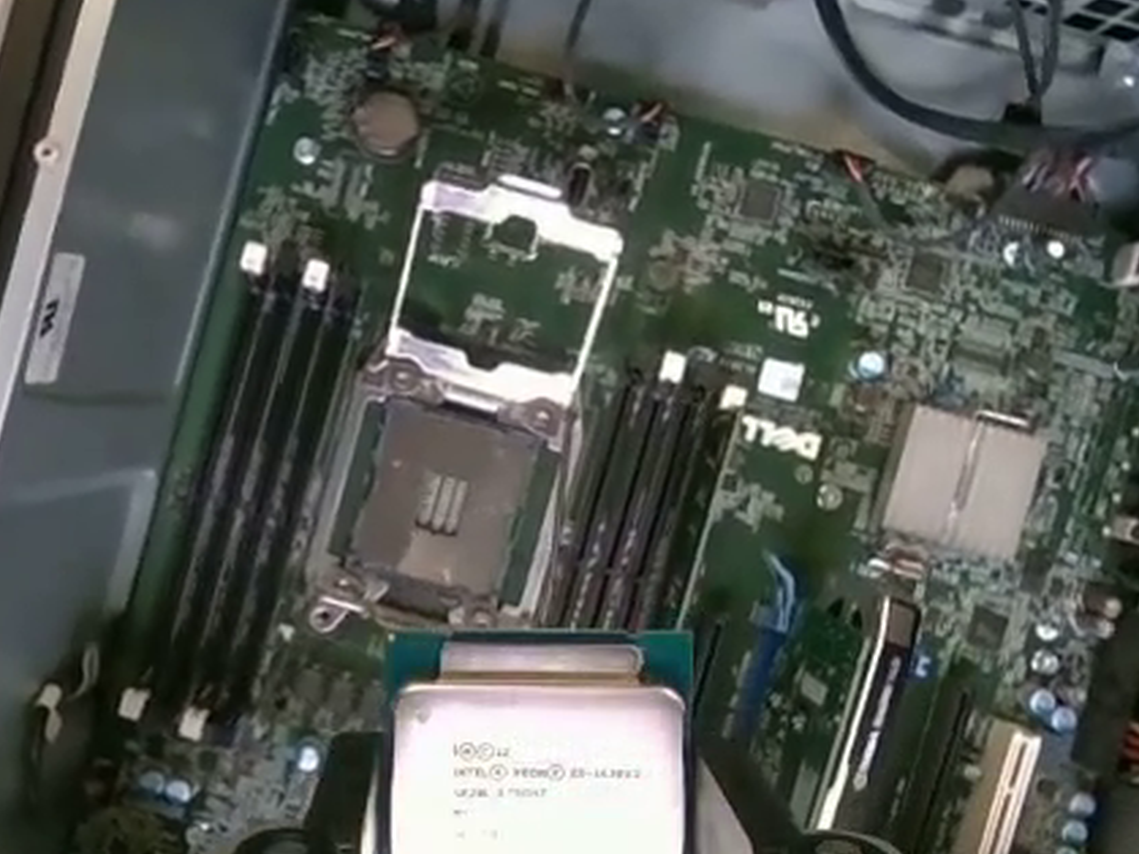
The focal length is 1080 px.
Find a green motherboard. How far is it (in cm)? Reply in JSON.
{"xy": [553, 357], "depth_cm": 35.1}
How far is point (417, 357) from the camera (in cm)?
34.3
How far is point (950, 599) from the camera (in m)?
0.35
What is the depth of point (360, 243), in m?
0.35
